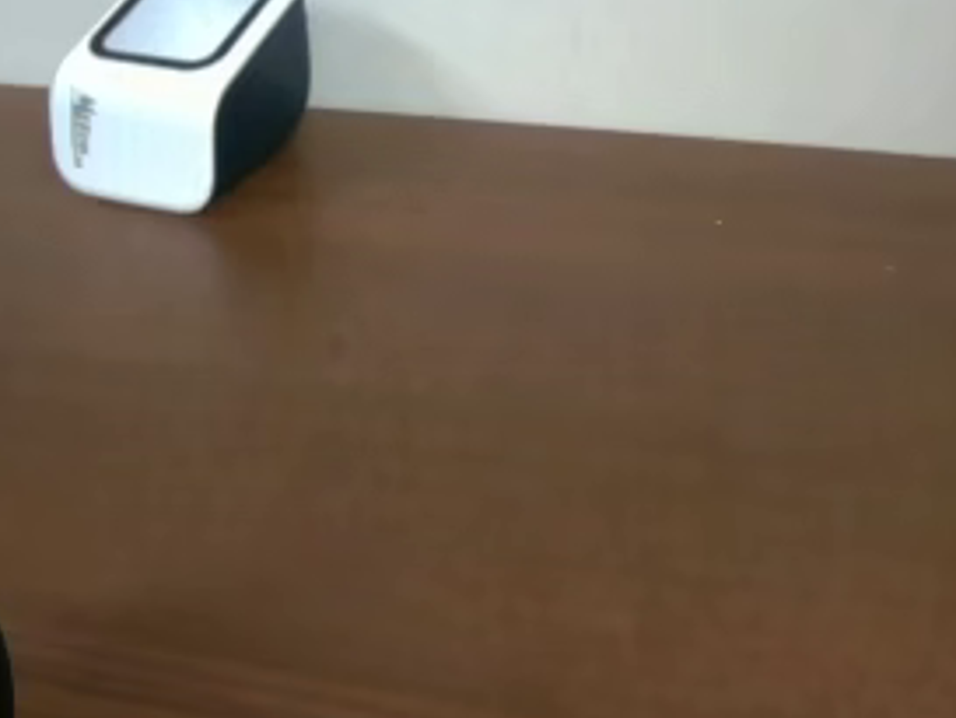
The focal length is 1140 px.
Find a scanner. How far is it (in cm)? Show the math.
Position in the image: (180, 82)
Endpoints: (50, 84), (309, 84)
Span in pixels = 309 - 50 = 259 px
Physical span ≈ 12.8 cm
Distance from the camera = focal length · physical span / span in pixels = 1140 · 12.8 / 259 = 56.3 cm
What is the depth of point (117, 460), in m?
0.381
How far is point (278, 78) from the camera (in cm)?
57.1
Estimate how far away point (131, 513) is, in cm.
35.9
